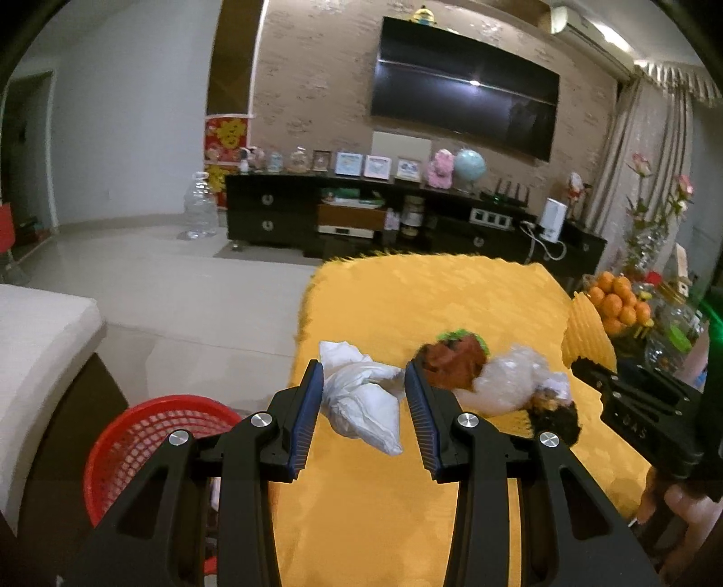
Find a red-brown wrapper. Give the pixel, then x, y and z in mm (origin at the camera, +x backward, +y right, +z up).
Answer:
[457,366], at (-300, 108, -74)

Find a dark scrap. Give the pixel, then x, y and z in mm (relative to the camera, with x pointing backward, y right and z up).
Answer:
[556, 418], at (-218, 200, -121)

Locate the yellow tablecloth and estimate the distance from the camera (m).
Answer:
(452, 289), 0.536 m

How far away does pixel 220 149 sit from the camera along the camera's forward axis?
148.1 cm

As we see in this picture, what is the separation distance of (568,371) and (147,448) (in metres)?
0.617

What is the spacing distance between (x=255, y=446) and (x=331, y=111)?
5.955 feet

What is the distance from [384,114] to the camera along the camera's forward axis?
1.326 m

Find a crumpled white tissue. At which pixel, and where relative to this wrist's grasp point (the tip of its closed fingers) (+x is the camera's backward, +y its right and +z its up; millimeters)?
(362, 402), offset (24, 0, -6)

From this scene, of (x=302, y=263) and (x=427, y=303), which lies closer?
(x=427, y=303)

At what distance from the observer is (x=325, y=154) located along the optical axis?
126.9cm

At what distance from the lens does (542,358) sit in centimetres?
24.7

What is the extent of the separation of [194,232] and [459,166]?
5.473 ft

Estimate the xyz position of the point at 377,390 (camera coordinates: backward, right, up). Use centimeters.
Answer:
(-11.1, 0.6, -3.7)

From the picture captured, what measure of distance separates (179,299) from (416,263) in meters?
1.015

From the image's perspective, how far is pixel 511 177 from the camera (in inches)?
62.93

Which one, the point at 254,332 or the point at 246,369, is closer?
the point at 246,369

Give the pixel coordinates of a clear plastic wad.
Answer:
[515,384]

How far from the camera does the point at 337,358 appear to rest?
132 mm

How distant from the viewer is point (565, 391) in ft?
0.881

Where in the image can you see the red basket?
(126, 444)

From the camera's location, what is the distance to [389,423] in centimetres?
10.2

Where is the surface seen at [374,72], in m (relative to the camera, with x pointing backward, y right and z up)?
(-1.273, 0.073, 1.385)

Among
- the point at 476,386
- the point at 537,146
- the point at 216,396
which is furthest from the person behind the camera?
the point at 537,146
